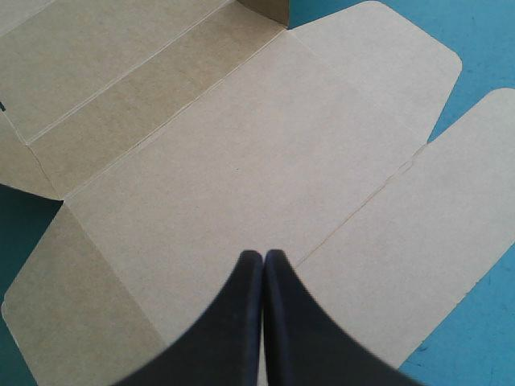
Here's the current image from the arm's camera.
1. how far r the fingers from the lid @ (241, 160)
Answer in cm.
24.7 cm
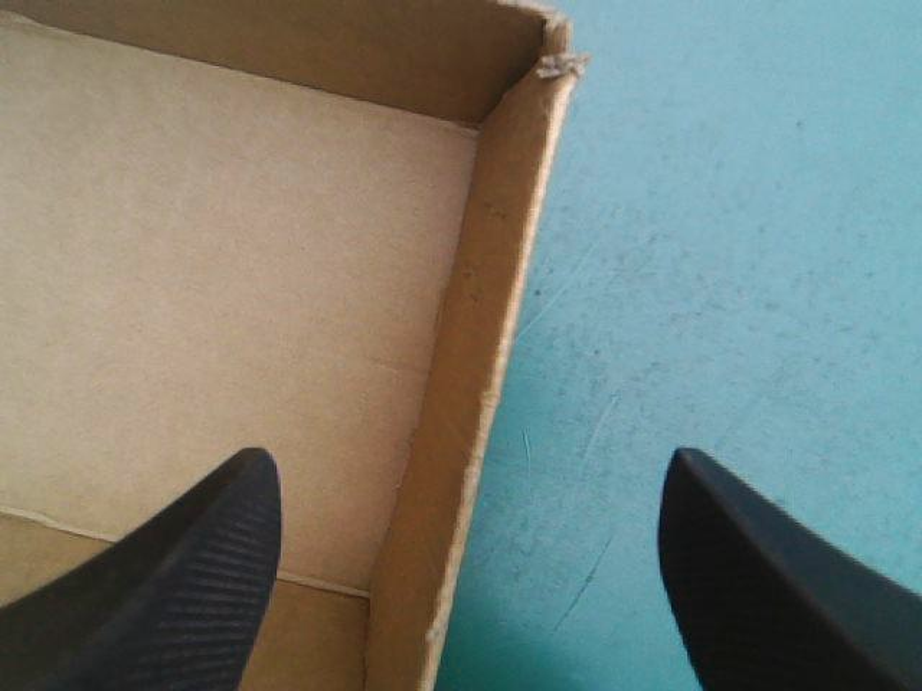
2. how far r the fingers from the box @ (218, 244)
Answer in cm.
17.6 cm
